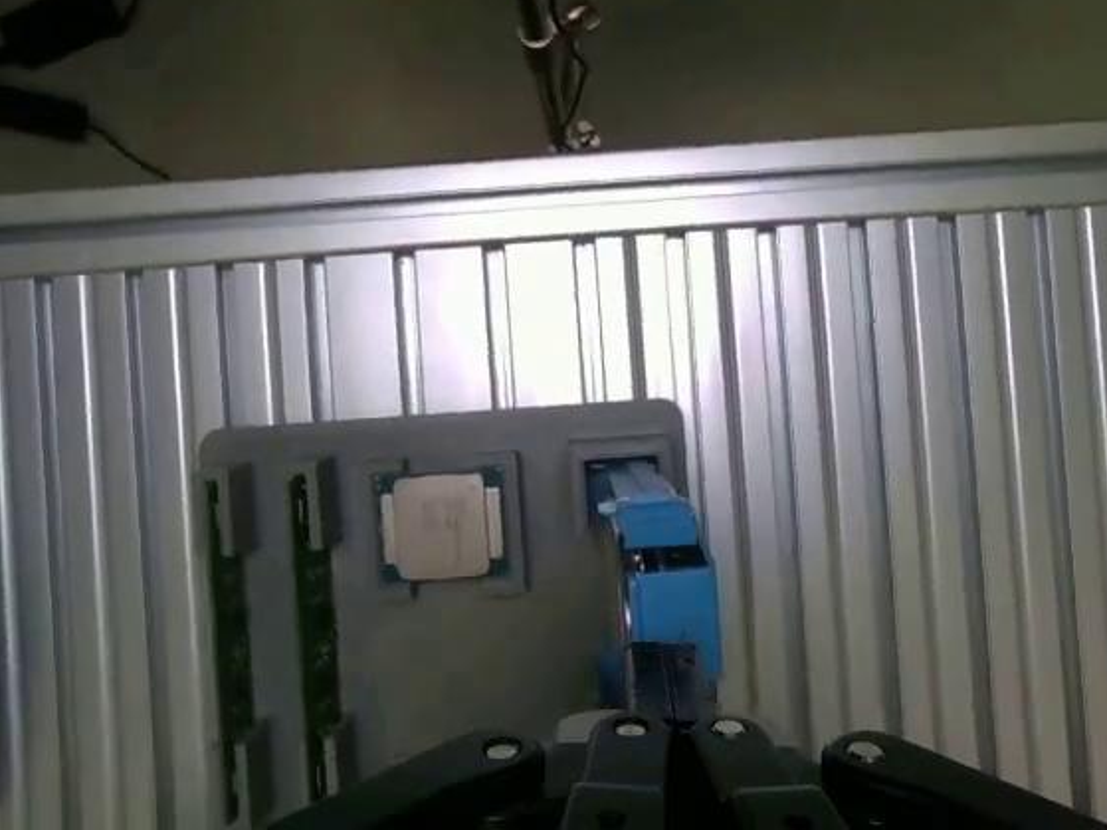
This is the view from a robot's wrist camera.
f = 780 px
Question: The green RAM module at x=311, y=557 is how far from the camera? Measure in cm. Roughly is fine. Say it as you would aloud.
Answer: thirty-one centimetres

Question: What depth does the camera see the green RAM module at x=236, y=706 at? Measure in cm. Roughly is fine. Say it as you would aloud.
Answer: thirty-one centimetres

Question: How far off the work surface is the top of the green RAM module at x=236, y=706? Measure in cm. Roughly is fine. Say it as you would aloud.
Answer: three centimetres

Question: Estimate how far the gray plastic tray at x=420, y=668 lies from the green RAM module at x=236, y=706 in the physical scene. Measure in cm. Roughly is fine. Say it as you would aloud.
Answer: seven centimetres

